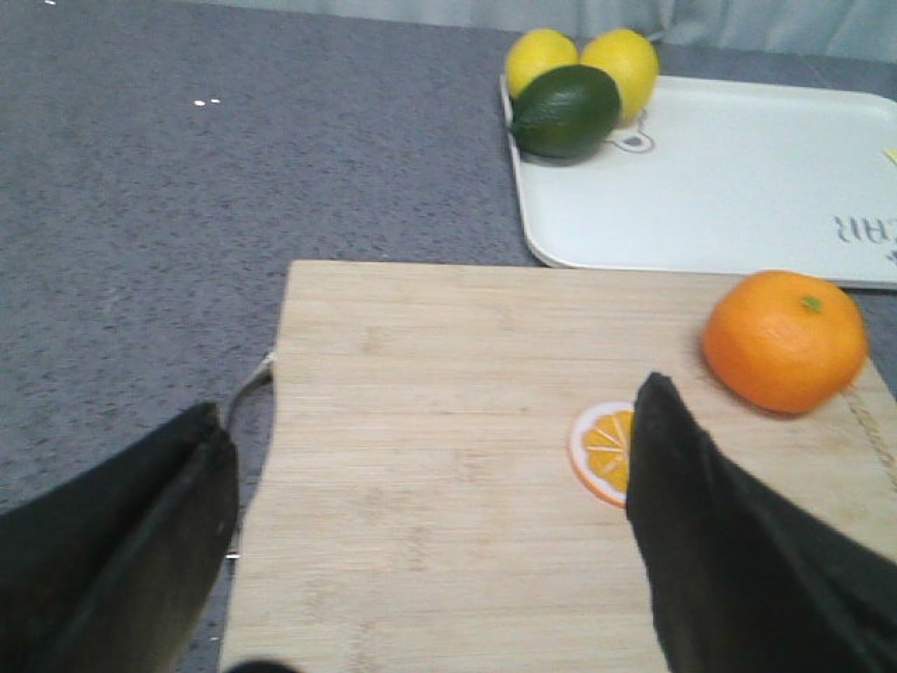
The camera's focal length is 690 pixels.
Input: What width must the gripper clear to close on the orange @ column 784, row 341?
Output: 7.2cm
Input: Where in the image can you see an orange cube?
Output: I can't see the orange cube here.
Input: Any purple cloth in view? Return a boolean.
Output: false
